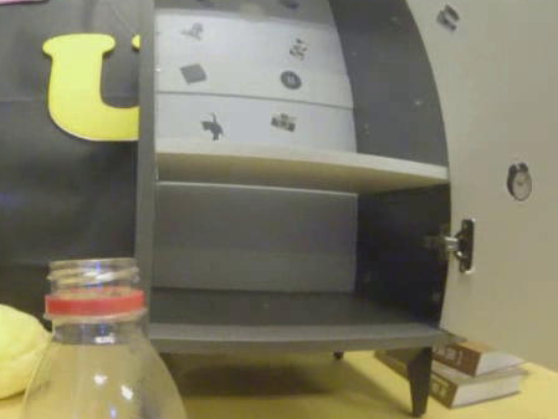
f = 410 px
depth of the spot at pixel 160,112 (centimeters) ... 67.3
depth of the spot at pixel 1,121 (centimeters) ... 68.0
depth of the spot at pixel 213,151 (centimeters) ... 38.2
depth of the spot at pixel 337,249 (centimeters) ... 71.2
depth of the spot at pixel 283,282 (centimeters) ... 67.9
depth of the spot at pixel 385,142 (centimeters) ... 64.3
